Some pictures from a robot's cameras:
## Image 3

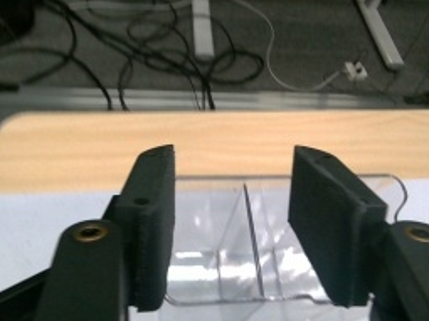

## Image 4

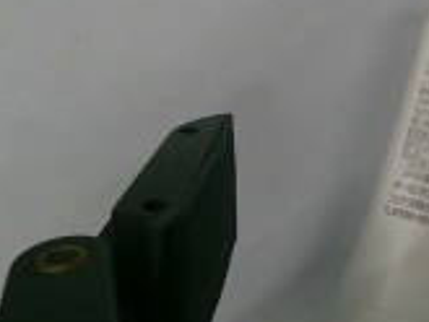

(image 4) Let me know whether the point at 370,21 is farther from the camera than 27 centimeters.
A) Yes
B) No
B)
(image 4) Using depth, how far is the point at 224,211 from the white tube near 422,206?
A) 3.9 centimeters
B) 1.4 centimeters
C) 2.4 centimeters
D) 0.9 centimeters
A)
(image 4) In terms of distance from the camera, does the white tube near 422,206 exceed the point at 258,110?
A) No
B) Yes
A)
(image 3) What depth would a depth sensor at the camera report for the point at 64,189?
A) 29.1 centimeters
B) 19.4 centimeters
A)
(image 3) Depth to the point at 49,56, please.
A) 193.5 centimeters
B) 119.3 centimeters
B)
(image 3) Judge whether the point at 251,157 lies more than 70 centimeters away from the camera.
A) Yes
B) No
B)
